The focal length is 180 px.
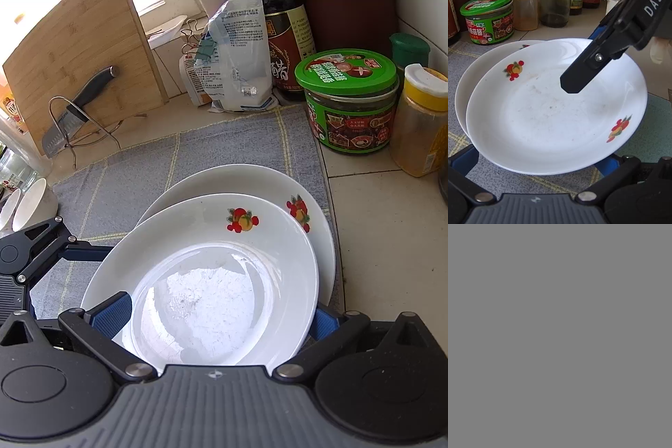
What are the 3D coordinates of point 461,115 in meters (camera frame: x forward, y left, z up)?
(0.164, 0.103, -0.004)

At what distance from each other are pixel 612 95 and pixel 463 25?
0.354 m

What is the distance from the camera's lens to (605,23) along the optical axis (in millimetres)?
191

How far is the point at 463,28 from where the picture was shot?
32.4 cm

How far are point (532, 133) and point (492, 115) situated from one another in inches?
1.72

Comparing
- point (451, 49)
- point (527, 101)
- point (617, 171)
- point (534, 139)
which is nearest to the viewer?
point (617, 171)

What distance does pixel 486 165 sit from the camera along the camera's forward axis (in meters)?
0.173

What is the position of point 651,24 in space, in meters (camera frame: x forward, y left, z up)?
(0.077, -0.051, 0.046)

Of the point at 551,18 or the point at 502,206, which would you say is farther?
the point at 551,18

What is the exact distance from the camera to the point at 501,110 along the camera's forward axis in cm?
17.0

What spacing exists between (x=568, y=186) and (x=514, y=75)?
5.39 inches

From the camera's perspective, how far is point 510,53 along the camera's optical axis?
0.791ft

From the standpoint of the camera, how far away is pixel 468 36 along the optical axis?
321mm

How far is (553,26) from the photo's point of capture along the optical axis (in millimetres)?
360

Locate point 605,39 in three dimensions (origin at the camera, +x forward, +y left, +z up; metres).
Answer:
(0.101, -0.030, 0.045)

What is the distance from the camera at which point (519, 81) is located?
19.5 centimetres

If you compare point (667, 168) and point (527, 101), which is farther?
point (527, 101)

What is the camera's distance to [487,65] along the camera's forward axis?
0.220m

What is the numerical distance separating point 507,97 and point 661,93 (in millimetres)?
256

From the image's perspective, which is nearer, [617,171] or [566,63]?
[617,171]

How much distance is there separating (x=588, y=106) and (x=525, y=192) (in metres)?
0.108

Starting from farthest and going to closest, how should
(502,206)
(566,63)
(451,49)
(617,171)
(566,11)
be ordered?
(566,11) > (451,49) > (566,63) > (617,171) > (502,206)

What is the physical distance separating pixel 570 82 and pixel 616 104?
0.180 ft
